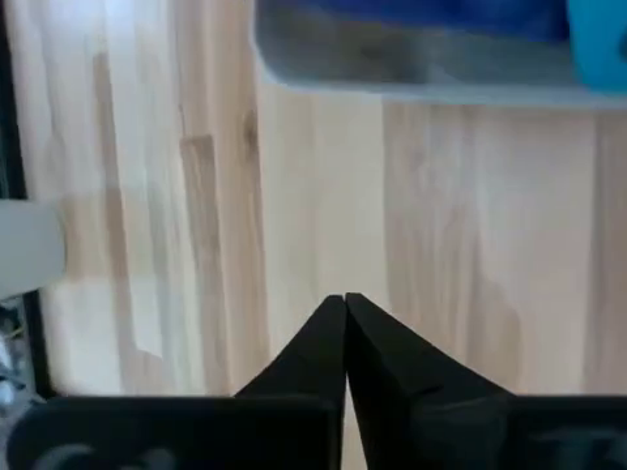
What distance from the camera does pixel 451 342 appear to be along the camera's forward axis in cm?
20.7

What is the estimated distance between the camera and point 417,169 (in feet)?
0.677

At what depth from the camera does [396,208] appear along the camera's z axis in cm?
21.5

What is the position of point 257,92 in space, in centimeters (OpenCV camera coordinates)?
(-3.5, -8.9, 26.2)

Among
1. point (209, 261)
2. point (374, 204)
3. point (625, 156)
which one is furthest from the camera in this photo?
point (209, 261)

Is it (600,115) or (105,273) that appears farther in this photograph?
(105,273)

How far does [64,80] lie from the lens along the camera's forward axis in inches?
16.26

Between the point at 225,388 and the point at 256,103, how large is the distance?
8.16 inches

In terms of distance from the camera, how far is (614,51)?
113 millimetres

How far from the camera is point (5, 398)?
3135 millimetres

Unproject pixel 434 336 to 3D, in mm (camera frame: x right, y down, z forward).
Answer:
(60, 50, 211)

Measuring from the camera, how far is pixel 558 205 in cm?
17.2

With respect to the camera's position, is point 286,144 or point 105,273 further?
point 105,273

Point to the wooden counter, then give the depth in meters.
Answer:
(453, 248), 0.200 meters

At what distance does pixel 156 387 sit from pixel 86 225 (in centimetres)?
17.8

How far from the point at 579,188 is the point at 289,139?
151 millimetres

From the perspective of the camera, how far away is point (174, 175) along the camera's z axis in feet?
1.059

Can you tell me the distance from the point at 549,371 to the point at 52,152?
19.35 inches
